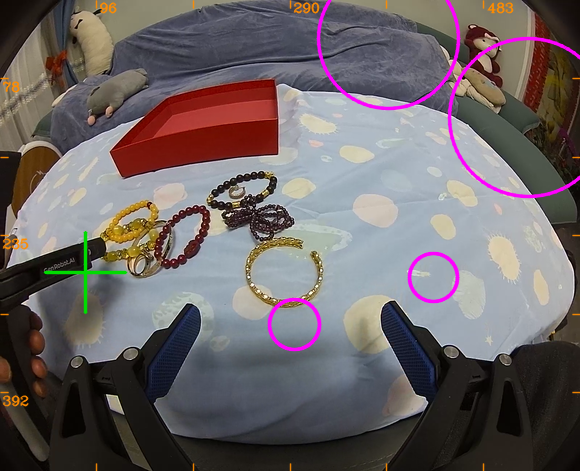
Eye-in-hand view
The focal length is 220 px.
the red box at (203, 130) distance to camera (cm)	22.4
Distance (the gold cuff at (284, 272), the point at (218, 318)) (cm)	6.0
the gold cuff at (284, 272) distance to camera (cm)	16.8
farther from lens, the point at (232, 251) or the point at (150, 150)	point at (150, 150)
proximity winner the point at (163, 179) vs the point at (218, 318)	point at (218, 318)
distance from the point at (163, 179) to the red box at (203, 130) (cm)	7.9
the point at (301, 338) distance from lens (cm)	13.8
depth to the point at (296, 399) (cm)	11.4
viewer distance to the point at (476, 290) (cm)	14.9
